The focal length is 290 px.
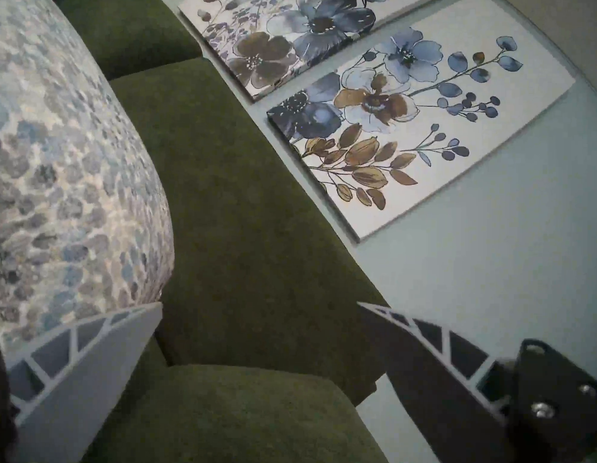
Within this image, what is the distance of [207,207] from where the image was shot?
0.59m

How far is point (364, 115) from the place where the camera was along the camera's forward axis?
1.07 m

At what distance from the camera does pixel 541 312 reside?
0.90 meters

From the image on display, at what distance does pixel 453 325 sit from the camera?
0.92 metres

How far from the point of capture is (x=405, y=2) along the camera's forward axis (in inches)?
46.53

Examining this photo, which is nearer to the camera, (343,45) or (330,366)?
(330,366)

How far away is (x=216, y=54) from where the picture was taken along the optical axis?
1223mm

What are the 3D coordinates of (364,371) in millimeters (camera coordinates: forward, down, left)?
(566, 272, -132)

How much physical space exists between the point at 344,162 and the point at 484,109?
569 mm

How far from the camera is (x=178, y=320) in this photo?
1.643 feet

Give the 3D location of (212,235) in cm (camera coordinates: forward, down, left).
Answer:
(57.0, 0.8, 17.0)

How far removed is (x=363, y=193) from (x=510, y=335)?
2.184 feet

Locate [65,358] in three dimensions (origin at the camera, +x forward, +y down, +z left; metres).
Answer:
(0.064, 0.034, 0.061)

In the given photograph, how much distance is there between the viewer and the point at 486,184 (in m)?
1.00

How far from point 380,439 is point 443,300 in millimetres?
475

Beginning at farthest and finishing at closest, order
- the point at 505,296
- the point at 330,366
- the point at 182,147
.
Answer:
the point at 505,296
the point at 182,147
the point at 330,366

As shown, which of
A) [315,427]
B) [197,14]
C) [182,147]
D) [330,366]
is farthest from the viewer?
[197,14]

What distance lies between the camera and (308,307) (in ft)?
1.83

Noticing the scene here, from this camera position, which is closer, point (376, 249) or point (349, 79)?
point (376, 249)

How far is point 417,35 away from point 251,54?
0.70 meters

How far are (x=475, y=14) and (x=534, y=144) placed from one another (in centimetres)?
65.3

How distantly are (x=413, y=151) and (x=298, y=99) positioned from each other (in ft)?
1.55

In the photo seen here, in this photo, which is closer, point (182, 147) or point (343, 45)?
point (182, 147)
